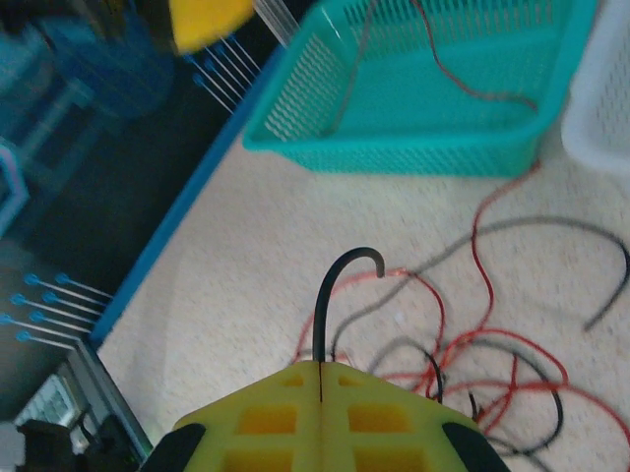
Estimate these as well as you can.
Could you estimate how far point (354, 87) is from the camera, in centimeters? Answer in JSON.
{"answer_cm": 57.6}

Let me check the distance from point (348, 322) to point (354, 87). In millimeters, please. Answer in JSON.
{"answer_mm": 360}

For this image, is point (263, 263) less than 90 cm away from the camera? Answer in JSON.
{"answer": true}

